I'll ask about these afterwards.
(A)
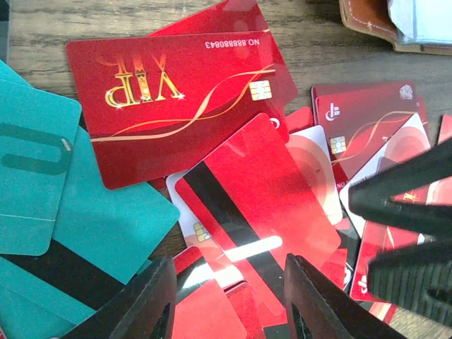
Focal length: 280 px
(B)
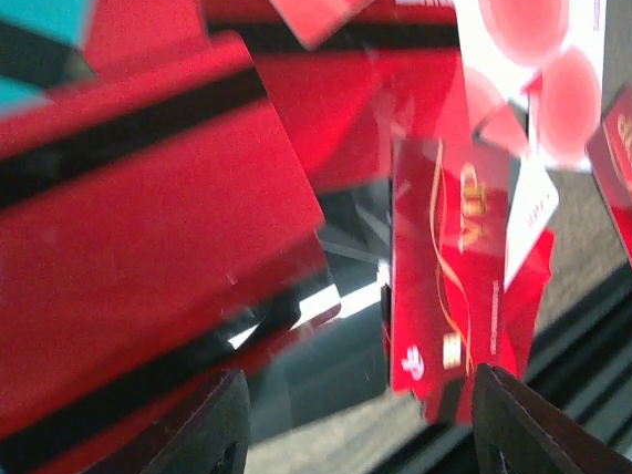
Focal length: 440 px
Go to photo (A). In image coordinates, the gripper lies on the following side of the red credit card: right.
